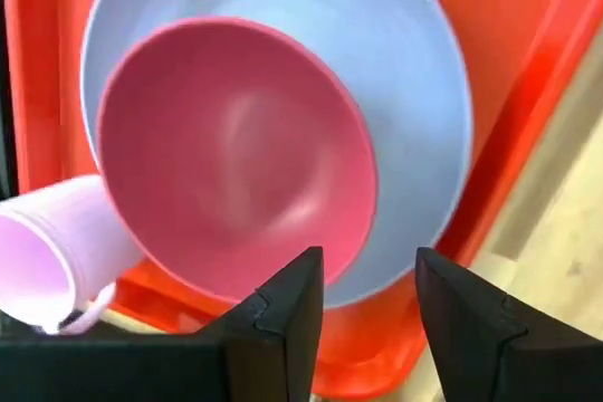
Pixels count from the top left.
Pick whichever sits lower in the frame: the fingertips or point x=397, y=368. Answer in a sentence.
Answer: Point x=397, y=368 is lower in the frame.
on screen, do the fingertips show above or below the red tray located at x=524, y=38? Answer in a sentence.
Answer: In the camera image, the fingertips are below the red tray located at x=524, y=38.
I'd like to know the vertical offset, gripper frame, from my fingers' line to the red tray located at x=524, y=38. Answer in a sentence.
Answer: To bring the jaws onto the red tray located at x=524, y=38 vertically in the wrist view, the gripper should travel 75mm up.
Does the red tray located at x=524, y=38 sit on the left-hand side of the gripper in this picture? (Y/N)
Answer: N
